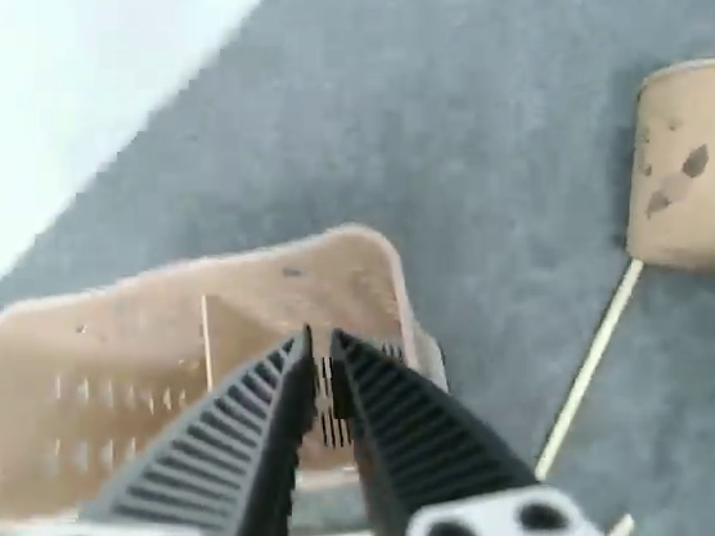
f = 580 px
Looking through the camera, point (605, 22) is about 34.7 cm away.
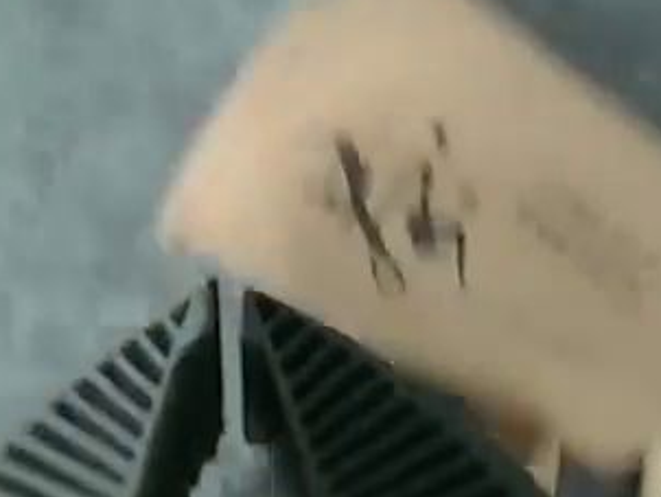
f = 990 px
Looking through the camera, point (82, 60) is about 20.4 cm away.
